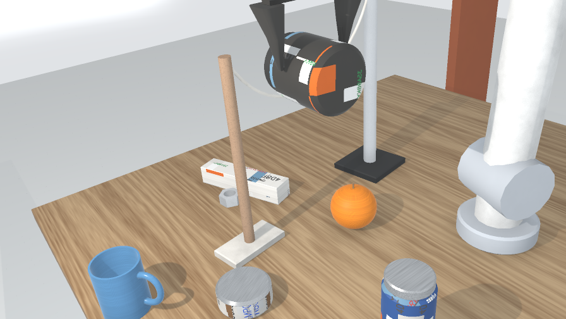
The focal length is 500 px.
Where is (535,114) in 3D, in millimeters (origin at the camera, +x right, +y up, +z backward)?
(365, 65, -724)

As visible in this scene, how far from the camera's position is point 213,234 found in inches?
36.48

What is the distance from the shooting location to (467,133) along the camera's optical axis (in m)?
1.199

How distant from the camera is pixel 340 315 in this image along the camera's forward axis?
2.396 ft

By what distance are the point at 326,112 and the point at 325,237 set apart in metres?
0.357

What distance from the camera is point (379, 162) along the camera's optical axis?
1.078 metres

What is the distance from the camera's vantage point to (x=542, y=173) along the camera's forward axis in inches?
29.95

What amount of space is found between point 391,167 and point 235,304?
49.0cm

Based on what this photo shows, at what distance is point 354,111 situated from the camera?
136.6cm

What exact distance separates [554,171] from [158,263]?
31.41 inches

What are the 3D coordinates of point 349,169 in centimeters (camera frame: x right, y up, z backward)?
(14.2, -2.1, -107.0)

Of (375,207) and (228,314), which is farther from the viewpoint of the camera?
(375,207)

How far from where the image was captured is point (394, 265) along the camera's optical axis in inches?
25.47

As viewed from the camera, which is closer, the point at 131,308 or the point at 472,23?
the point at 131,308

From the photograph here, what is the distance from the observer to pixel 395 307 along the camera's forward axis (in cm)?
62.2

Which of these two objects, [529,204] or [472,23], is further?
[472,23]

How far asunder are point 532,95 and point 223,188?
0.617 m
